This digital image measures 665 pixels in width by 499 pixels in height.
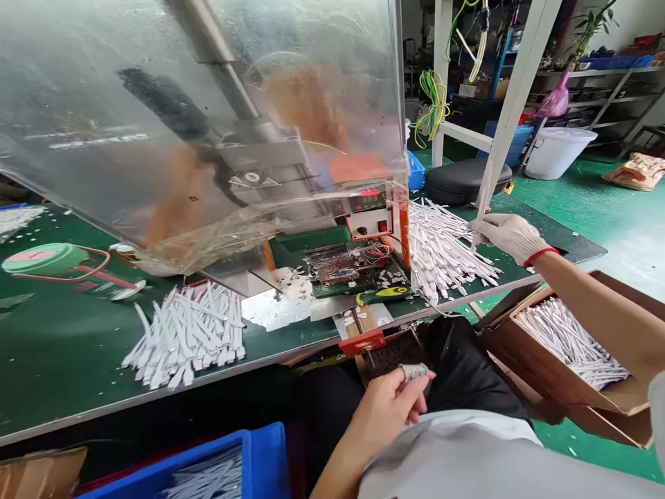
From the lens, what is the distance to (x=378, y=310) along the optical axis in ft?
1.39

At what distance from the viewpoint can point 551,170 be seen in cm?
162.0

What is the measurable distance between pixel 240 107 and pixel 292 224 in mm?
144

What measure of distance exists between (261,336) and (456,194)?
679mm

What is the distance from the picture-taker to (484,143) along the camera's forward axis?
0.47 meters

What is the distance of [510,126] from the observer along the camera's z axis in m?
0.38

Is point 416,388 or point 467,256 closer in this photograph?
point 416,388

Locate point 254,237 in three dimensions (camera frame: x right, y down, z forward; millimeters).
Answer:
(-79, -17, 274)

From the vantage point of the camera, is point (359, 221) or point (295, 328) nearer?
point (359, 221)

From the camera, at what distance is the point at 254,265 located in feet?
2.00

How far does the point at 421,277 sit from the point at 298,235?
26.7 centimetres

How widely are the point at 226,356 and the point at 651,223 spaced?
270.7cm

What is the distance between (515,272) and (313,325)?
0.45m

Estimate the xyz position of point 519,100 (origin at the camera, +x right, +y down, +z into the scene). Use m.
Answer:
(0.356, -0.391, 0.341)

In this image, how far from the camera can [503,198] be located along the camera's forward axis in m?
0.61

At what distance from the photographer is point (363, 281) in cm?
45.8

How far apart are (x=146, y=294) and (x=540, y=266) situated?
2.666 feet

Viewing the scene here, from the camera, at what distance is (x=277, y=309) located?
1.675 feet

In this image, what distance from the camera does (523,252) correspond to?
0.26 metres

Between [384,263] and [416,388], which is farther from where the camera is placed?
[384,263]

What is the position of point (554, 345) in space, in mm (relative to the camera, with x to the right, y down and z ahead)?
(571, 339, 436)
